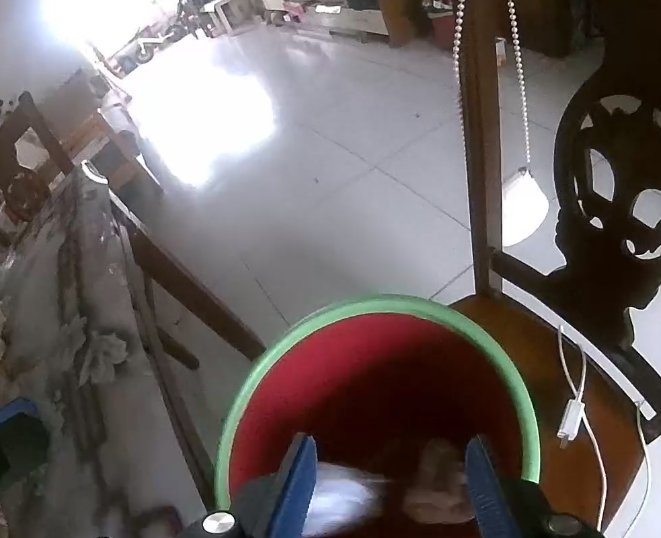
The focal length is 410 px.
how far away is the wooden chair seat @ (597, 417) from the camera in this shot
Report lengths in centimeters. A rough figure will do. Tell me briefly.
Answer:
Looking through the camera, the wooden chair seat @ (597, 417) is about 42 centimeters away.
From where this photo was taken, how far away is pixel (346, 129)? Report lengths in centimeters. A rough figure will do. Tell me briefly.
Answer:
The distance between the lens and pixel (346, 129) is 177 centimeters.
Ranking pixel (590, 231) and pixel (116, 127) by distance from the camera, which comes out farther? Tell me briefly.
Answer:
As for pixel (590, 231) and pixel (116, 127), the farther away is pixel (116, 127).
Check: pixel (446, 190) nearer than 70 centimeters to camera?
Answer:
No.
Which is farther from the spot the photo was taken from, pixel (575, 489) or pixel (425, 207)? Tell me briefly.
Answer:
Of pixel (575, 489) and pixel (425, 207), the one with the larger depth is pixel (425, 207).
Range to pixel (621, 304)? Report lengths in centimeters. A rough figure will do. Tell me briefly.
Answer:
Pixel (621, 304) appears at a camera distance of 36 centimeters.
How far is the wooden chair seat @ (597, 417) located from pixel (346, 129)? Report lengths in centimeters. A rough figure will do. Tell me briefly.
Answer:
The distance of the wooden chair seat @ (597, 417) from pixel (346, 129) is about 160 centimeters.
